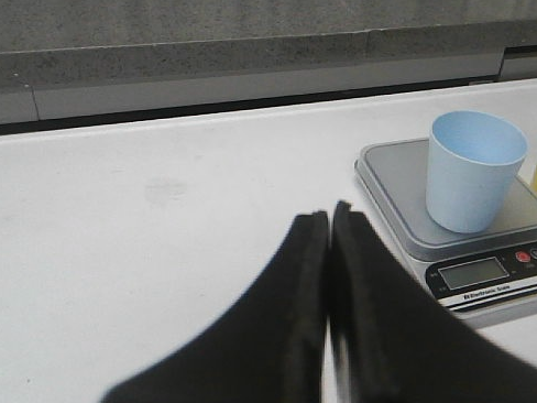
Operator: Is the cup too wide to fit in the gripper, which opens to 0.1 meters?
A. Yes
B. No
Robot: B
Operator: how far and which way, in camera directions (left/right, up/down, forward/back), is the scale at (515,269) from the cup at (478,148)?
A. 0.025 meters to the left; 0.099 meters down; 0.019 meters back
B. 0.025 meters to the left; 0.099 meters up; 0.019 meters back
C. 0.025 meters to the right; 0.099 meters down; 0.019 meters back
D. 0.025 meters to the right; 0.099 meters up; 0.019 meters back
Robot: C
